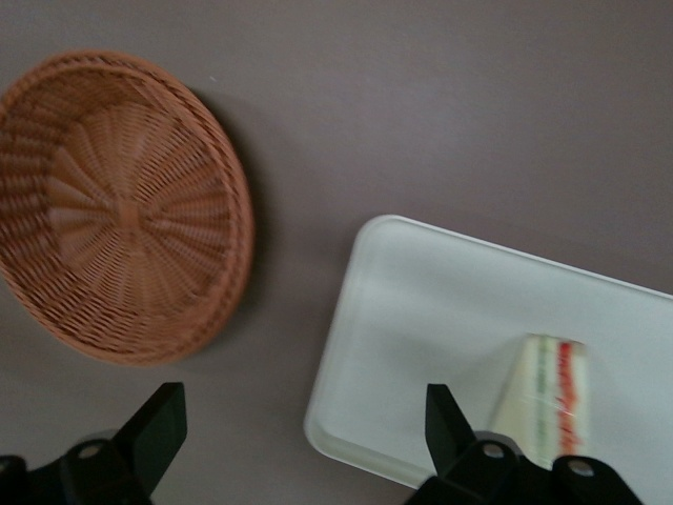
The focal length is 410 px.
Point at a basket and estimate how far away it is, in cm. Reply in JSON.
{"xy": [117, 210], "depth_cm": 42.0}
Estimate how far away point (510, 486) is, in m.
0.09
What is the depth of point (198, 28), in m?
0.38
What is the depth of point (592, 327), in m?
0.36
